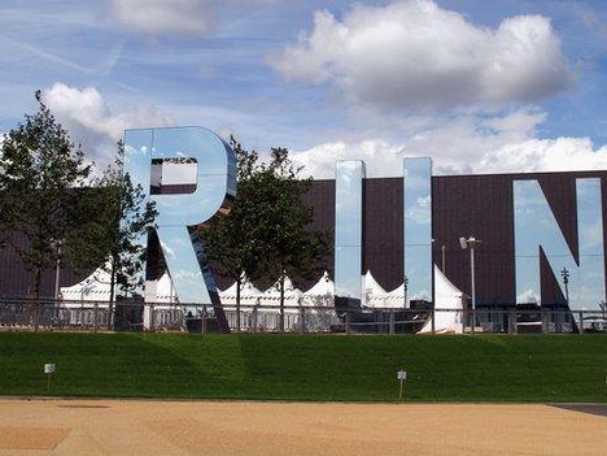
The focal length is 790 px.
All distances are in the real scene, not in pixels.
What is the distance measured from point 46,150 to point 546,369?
2566cm

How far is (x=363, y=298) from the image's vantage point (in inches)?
2491

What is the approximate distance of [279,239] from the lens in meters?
42.3

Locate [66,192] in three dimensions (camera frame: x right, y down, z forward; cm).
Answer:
(-1208, -179, 3962)

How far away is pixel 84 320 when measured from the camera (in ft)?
107

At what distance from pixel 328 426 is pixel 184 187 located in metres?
43.1

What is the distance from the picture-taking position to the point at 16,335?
30.0 metres

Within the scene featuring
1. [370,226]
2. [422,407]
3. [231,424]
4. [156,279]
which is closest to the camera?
[231,424]

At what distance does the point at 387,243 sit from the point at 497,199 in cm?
969

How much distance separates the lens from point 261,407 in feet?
73.5

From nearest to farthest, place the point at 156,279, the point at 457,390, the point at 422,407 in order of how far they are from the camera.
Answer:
the point at 422,407, the point at 457,390, the point at 156,279

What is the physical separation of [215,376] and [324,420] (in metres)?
9.42

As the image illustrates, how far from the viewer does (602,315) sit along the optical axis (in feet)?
130

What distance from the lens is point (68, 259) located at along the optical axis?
131ft

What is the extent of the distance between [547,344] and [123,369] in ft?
59.7

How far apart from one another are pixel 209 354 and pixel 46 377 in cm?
654

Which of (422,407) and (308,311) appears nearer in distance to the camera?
(422,407)

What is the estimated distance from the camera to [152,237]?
38420 mm

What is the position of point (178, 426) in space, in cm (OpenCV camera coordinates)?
(-274, 435, 1713)

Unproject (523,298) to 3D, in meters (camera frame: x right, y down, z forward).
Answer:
(17.32, 5.53, 63.03)

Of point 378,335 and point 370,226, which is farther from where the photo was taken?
point 370,226

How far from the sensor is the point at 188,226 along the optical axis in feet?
121
